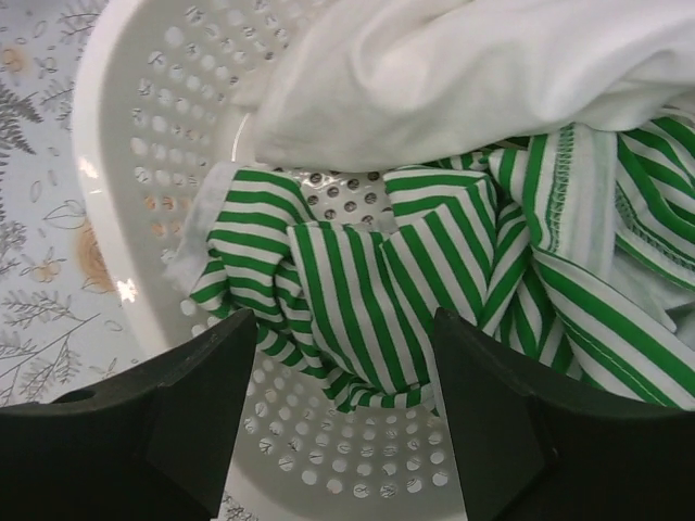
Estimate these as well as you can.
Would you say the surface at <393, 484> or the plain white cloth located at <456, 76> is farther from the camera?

The surface at <393, 484> is more distant.

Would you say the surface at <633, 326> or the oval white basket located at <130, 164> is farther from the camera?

The oval white basket located at <130, 164> is more distant.

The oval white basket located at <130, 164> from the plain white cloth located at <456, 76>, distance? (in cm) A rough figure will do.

roughly 13cm

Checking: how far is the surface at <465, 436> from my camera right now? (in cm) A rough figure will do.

11cm from the camera.

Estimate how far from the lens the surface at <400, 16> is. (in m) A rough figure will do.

The surface at <400, 16> sits about 0.16m away.

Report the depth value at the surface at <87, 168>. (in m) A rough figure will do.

Its depth is about 0.16m.

